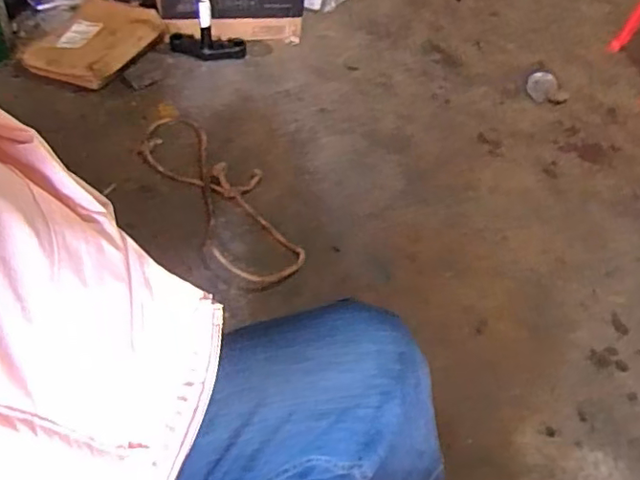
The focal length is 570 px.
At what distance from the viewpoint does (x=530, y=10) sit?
2049 millimetres

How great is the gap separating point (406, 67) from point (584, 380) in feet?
3.37

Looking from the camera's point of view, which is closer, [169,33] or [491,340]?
[491,340]

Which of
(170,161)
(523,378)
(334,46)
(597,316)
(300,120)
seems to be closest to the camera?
(523,378)

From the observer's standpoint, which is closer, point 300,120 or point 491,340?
point 491,340

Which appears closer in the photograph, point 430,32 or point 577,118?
point 577,118

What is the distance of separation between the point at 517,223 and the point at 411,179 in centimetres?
25.7

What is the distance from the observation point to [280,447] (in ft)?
1.47

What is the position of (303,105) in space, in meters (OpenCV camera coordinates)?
(-0.043, -0.358, 1.511)

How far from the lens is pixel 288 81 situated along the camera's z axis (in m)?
1.56

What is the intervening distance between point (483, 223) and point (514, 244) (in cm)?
8.1

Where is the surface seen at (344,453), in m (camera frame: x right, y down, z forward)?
(0.020, 0.175, 0.465)

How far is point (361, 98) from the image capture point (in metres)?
1.56

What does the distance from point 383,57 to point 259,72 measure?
0.39m

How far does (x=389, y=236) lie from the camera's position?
1.20 metres

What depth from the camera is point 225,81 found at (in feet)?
4.99

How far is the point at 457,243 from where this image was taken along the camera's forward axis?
1.22 m

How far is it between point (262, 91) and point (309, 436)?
1218mm

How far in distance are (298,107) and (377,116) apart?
209 millimetres

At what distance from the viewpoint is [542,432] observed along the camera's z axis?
3.052 feet

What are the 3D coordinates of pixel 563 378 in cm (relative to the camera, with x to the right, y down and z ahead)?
(43.3, 24.5, 100.8)

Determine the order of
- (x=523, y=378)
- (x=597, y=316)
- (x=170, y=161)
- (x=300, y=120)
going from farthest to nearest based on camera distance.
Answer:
(x=300, y=120) → (x=170, y=161) → (x=597, y=316) → (x=523, y=378)

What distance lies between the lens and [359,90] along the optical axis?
5.189ft
